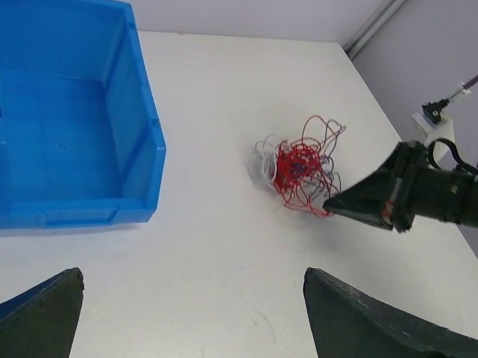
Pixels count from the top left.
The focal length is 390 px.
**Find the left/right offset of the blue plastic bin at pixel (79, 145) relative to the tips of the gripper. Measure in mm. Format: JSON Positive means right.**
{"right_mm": -138}

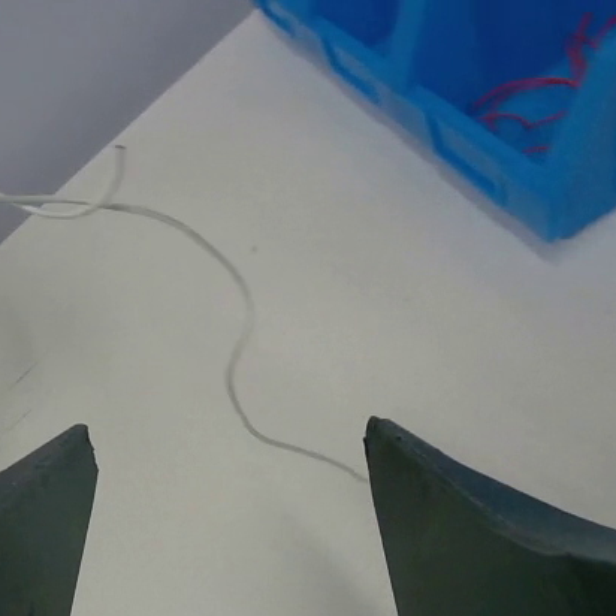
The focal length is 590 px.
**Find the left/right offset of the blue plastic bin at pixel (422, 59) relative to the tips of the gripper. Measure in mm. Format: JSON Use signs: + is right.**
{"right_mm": 118}

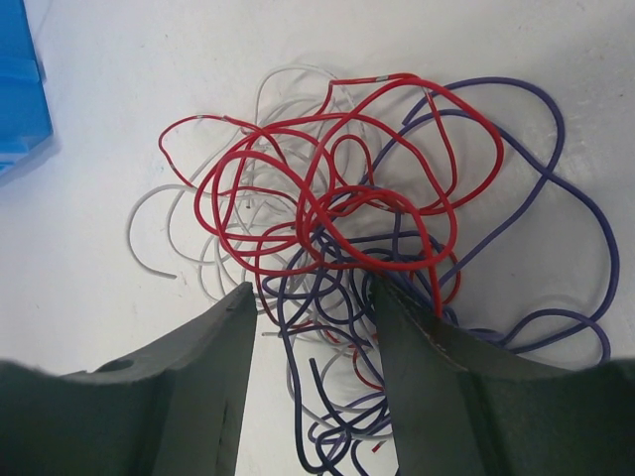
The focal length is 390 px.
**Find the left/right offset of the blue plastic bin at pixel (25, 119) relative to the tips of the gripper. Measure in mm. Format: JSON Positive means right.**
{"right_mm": -222}

